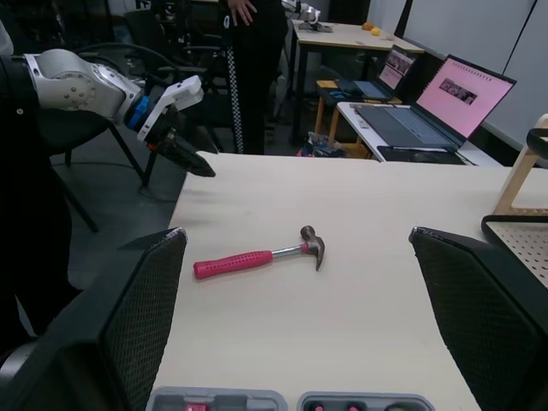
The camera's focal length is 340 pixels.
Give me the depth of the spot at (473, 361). Depth: 74 millimetres.
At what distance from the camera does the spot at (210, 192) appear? Depth: 540 millimetres.
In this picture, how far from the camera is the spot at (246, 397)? Roughly 284 millimetres from the viewpoint.
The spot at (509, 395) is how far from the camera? Roughly 64 millimetres from the viewpoint.
